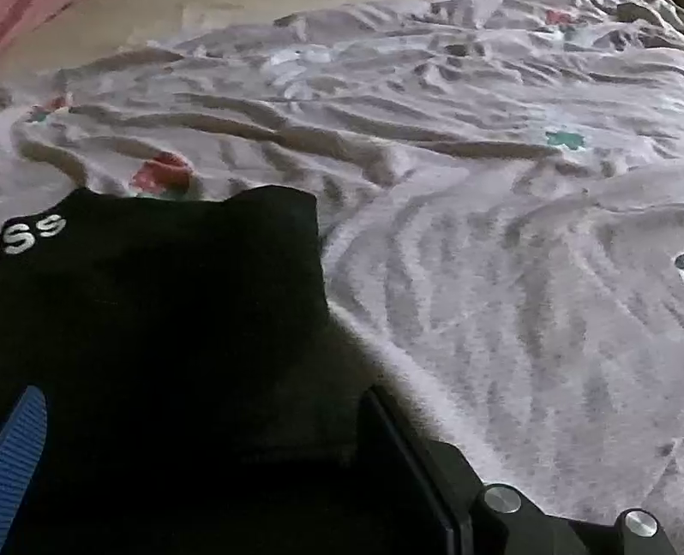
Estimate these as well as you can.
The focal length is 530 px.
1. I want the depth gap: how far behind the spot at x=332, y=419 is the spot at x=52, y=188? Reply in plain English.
15.5 cm.
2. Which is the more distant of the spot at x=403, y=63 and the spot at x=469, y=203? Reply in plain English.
That's the spot at x=403, y=63.
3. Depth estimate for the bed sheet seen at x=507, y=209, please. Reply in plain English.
Approximately 28.5 cm.
